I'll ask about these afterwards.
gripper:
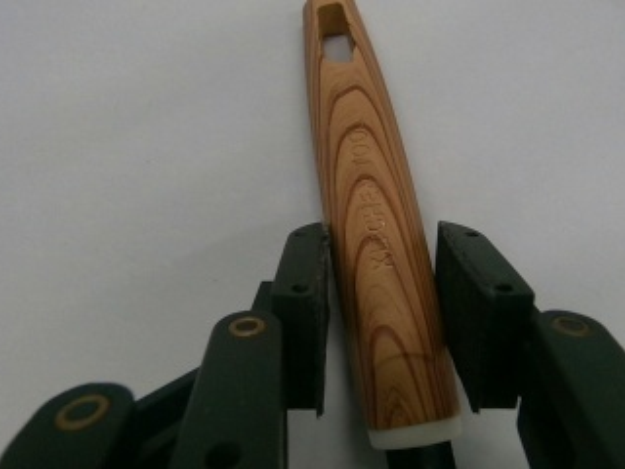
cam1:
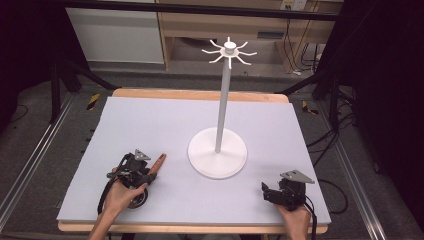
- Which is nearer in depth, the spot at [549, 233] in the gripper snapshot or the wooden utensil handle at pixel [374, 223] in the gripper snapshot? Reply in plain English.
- The wooden utensil handle at pixel [374, 223] in the gripper snapshot is in front.
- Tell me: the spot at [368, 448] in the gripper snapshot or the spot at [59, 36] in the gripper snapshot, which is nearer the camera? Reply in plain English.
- The spot at [368, 448] in the gripper snapshot is closer.
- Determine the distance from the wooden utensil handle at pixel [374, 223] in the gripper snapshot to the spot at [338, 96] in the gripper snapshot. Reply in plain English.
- Estimated: 0.040 meters.
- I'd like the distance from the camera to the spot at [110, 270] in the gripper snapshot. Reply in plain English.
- Somewhere near 0.114 meters.
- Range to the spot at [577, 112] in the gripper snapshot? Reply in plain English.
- The camera is 0.119 meters from the spot at [577, 112] in the gripper snapshot.
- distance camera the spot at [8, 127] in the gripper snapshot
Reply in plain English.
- Somewhere near 0.127 meters.
